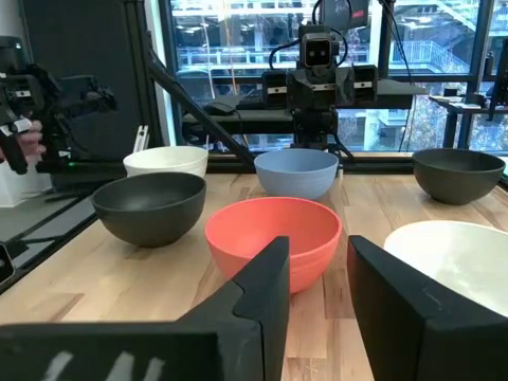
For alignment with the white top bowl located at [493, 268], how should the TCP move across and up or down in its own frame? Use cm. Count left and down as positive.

-20.1, 14.5

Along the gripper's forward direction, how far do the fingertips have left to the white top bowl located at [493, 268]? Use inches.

8.3

